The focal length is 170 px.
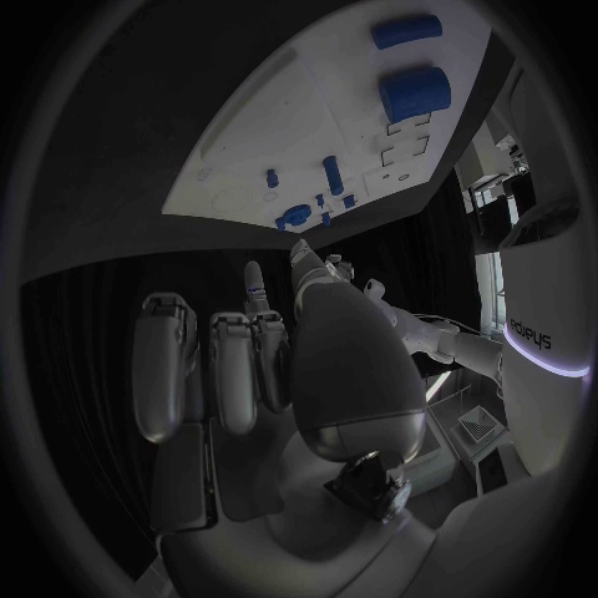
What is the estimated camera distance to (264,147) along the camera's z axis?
134 millimetres

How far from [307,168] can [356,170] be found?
0.340ft

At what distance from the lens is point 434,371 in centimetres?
108.1

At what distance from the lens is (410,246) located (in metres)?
1.264

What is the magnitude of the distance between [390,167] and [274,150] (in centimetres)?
20.2

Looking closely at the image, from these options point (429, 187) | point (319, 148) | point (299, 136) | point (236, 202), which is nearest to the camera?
point (299, 136)

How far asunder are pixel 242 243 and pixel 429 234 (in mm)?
1496

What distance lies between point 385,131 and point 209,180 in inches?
8.68

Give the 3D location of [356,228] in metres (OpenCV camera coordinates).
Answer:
(0.261, -0.233, 0.651)

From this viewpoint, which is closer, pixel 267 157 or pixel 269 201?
pixel 267 157

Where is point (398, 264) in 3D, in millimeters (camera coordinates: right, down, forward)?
(822, -211, 1174)

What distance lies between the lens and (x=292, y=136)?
5.09 inches

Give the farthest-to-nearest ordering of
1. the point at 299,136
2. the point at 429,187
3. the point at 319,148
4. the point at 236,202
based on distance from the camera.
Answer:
the point at 429,187
the point at 236,202
the point at 319,148
the point at 299,136

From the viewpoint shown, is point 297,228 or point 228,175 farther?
point 297,228

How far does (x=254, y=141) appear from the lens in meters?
0.123

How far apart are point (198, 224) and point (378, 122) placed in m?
0.303

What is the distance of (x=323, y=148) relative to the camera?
156 mm

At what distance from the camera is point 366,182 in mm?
266

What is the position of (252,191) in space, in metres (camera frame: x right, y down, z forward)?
(-0.062, -0.126, 0.222)

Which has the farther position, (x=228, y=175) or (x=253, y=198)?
(x=253, y=198)

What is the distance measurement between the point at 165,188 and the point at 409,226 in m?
1.655

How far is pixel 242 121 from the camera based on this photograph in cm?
9.9

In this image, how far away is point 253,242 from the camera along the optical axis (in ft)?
1.528
